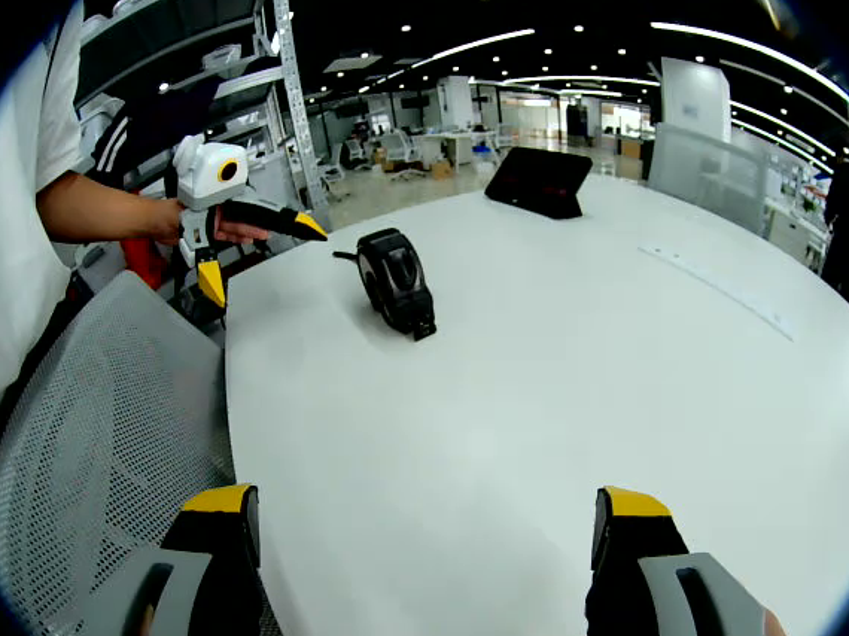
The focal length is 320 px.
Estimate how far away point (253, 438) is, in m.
0.217
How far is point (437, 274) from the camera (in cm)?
38.5
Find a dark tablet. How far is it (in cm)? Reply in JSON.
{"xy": [541, 182], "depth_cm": 54.7}
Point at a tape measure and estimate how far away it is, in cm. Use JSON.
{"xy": [396, 282], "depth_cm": 27.2}
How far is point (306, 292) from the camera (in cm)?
40.0
